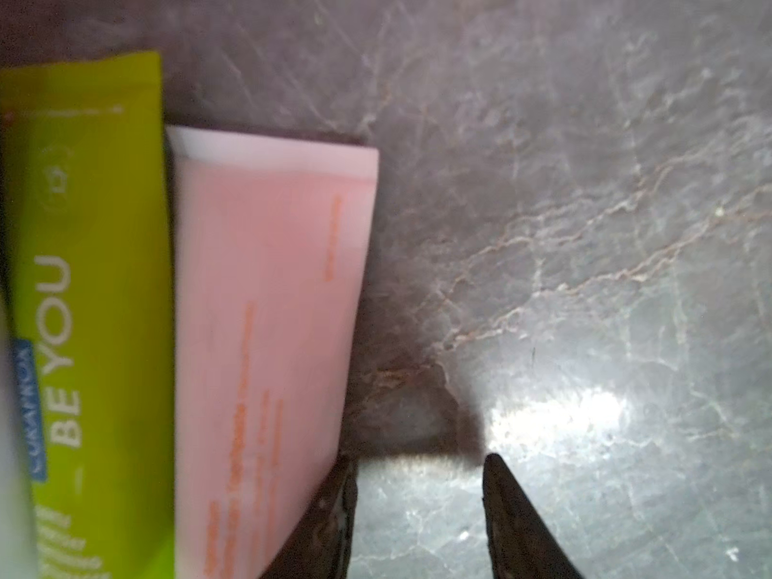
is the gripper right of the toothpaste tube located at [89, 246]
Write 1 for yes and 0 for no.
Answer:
1
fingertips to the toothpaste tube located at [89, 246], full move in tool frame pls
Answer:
left 7.3 cm, then up 6.3 cm, then forward 0.5 cm
